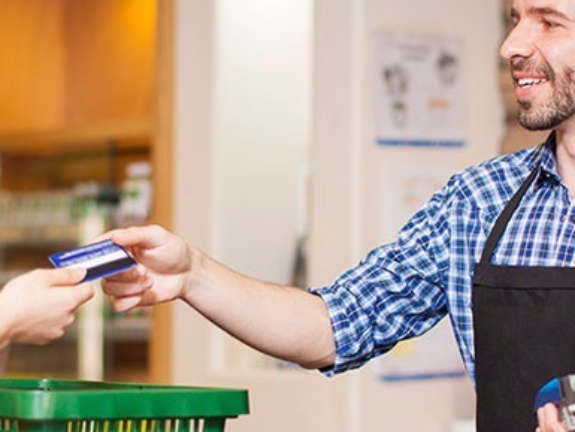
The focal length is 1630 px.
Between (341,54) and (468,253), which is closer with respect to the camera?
(468,253)

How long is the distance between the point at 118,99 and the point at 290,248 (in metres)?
1.72

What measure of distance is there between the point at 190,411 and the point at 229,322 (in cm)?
48

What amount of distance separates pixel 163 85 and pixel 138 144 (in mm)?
596

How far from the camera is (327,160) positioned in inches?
197

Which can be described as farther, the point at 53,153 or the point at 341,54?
the point at 53,153

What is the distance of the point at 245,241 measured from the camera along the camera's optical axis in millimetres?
5441

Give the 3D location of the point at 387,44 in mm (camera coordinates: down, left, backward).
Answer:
(-525, -306, -4993)

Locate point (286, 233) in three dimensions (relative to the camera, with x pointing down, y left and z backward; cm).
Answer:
(6, 1, -558)

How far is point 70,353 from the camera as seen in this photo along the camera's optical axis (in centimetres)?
640

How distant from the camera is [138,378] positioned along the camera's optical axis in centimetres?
637

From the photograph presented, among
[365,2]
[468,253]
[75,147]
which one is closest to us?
[468,253]

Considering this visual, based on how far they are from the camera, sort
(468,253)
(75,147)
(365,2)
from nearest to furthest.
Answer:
1. (468,253)
2. (365,2)
3. (75,147)

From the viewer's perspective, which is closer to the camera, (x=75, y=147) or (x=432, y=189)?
(x=432, y=189)

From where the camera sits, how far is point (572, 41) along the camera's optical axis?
2.67 m

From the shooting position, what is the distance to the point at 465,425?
503cm

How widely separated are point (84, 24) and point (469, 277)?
4666 mm

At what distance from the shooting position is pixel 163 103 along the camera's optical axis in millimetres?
5513

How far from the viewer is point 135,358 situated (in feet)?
21.0

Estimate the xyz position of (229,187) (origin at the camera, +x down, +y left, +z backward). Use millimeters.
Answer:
(-94, 193, -5401)

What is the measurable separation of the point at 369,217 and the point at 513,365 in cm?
238

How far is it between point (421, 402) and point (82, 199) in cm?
191

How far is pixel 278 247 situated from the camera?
5.54m
